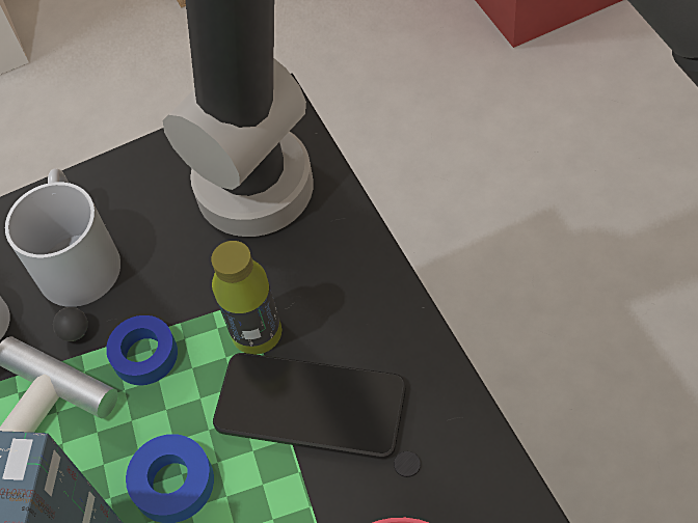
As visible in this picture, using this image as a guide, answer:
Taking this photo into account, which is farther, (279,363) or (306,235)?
(306,235)

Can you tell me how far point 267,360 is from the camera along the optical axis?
34.00 inches

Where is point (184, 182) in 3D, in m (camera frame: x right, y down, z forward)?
(-0.155, -0.075, 0.982)

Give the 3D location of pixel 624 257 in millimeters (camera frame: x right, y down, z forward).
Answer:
(453, -6, 1745)

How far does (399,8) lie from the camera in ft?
6.881

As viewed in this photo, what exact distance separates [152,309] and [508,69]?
124.3cm

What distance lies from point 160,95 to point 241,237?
1.163m

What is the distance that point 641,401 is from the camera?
1609mm

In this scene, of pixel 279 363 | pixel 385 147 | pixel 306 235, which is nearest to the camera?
pixel 279 363

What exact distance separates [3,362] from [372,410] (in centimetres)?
31.3

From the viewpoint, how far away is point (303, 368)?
2.811 feet

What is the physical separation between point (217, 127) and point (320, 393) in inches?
9.02

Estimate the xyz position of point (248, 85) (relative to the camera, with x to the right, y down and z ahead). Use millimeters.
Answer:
(-76, -133, 792)

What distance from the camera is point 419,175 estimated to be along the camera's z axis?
1.873 meters

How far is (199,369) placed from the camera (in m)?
0.874

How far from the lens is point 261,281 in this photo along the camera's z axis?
81.0 cm

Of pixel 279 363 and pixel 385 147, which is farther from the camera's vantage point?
pixel 385 147

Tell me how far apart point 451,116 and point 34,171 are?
0.789 meters

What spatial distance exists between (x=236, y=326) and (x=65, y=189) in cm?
20.0

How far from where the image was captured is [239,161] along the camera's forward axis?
843 mm

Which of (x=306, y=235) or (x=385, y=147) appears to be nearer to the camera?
(x=306, y=235)

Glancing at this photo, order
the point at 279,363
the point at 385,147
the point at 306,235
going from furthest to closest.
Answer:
the point at 385,147
the point at 306,235
the point at 279,363

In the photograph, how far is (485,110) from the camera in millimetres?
1938
